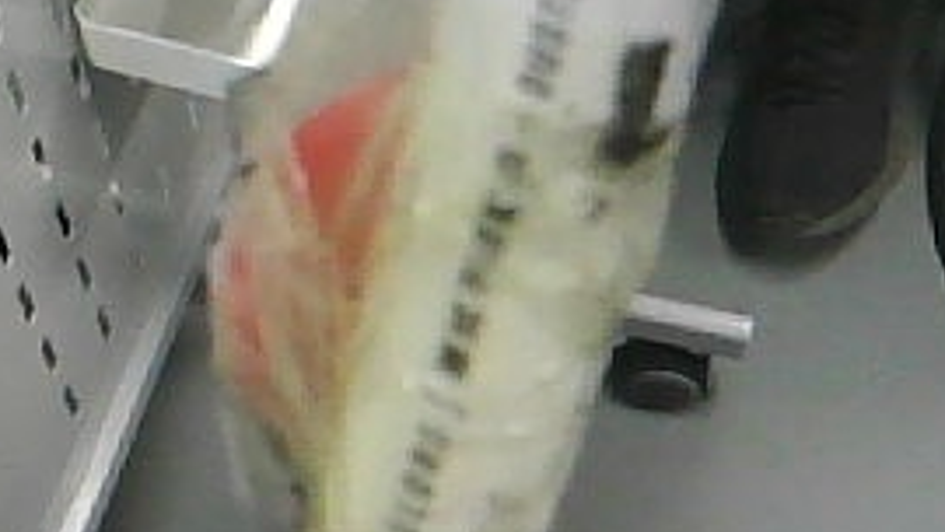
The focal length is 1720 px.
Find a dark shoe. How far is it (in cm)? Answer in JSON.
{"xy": [803, 173], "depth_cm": 118.5}
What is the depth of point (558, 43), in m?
0.084
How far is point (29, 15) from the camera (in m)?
0.611
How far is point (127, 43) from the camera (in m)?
0.650
